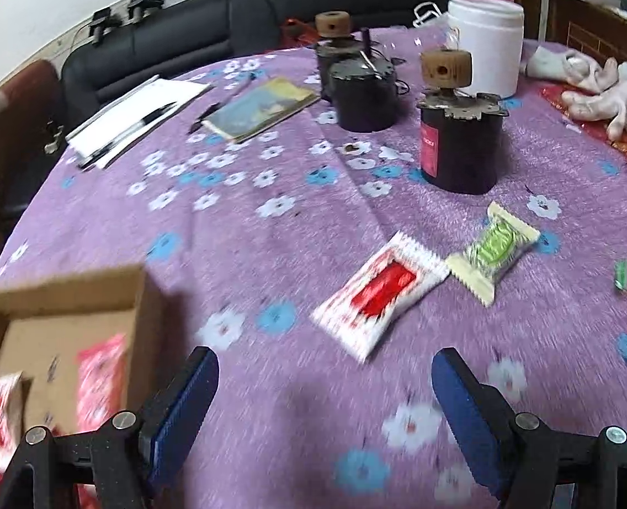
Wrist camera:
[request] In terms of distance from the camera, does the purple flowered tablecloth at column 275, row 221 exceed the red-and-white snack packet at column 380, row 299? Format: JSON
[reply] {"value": true}
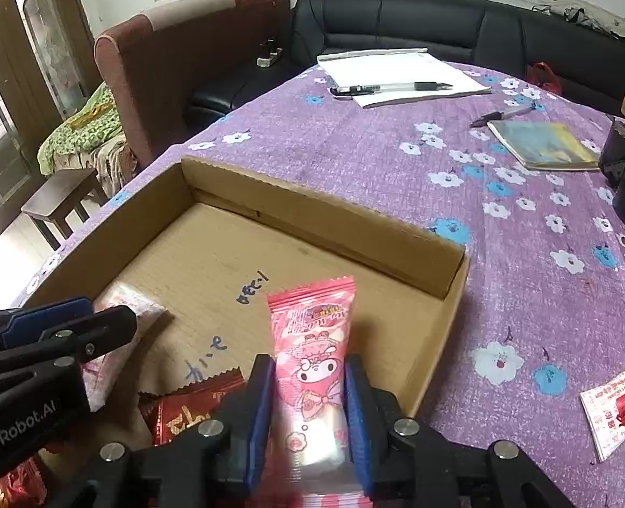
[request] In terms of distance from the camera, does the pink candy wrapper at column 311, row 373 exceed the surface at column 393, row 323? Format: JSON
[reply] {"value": false}
